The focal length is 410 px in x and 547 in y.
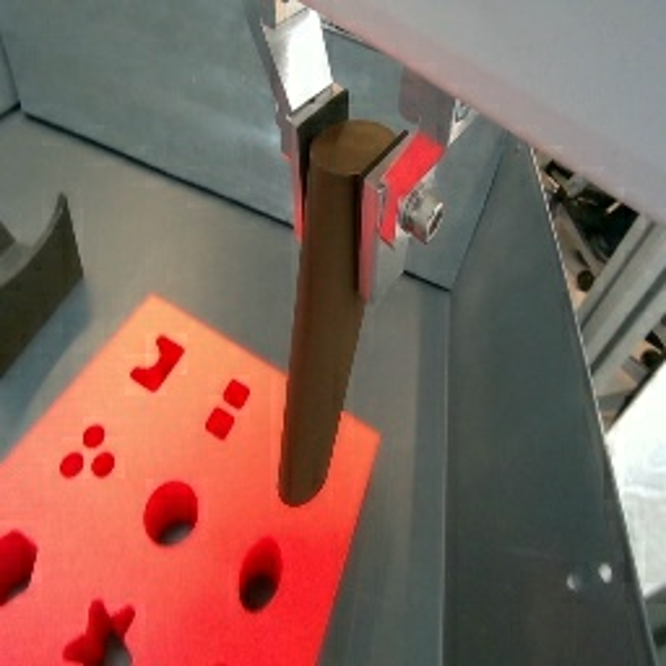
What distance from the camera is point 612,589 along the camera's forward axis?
0.712 ft

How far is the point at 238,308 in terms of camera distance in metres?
0.455

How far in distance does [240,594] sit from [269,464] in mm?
70

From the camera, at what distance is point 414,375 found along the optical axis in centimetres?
45.5

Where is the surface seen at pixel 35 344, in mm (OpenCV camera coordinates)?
(-274, 8, 379)

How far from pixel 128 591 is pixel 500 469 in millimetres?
278

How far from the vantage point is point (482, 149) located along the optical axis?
0.538 meters

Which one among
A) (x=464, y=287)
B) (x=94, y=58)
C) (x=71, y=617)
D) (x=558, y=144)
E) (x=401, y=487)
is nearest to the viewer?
(x=558, y=144)

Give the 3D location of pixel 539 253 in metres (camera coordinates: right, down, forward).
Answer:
(0.206, -0.057, 0.389)

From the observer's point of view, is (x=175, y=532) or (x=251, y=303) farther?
(x=251, y=303)

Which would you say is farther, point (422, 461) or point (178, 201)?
point (178, 201)

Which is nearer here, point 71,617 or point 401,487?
point 71,617

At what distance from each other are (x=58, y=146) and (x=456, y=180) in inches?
21.16

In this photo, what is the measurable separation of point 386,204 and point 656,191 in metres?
0.065

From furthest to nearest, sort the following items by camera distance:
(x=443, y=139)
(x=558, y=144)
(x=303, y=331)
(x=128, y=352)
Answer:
1. (x=128, y=352)
2. (x=303, y=331)
3. (x=443, y=139)
4. (x=558, y=144)

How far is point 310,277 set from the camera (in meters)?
0.142

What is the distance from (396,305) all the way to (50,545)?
0.389 meters

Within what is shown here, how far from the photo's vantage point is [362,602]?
0.318 m

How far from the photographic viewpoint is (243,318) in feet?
1.469

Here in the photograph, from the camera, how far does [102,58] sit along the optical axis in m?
0.543

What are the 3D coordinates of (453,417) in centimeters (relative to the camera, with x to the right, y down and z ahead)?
(13.3, 6.6, 42.0)

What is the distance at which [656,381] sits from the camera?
0.345 meters

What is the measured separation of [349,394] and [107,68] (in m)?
0.466
